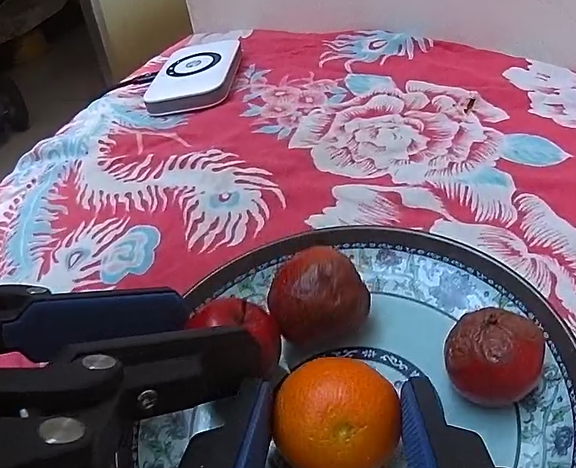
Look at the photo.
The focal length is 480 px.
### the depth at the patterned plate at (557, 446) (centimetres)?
11.3 cm

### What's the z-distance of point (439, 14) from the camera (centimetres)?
32.2 cm

